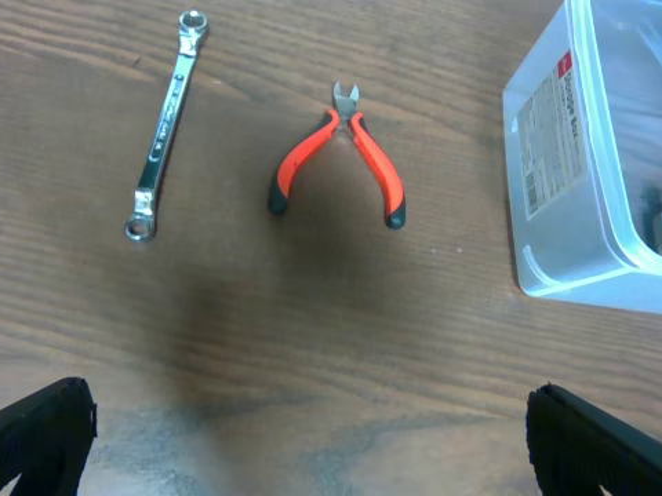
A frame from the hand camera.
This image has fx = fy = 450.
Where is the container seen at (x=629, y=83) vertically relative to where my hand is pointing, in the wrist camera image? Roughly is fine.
up: 37 mm
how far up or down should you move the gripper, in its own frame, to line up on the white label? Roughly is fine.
up: 10 mm
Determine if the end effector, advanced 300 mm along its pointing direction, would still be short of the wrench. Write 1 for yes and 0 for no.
0
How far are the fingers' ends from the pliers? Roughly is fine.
approximately 246 mm
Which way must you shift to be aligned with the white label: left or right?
right
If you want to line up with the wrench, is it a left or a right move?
left
